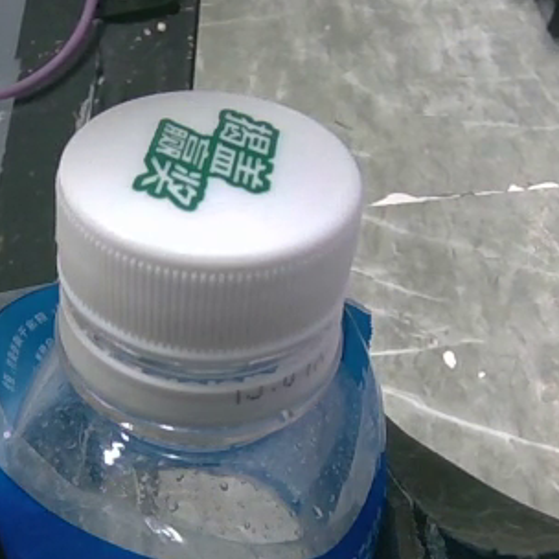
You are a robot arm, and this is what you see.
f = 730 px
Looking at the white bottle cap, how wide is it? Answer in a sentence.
The white bottle cap measures 2.6 cm across.
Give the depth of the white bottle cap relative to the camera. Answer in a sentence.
Relative to the camera, the white bottle cap sits at a depth of 6.0 cm.
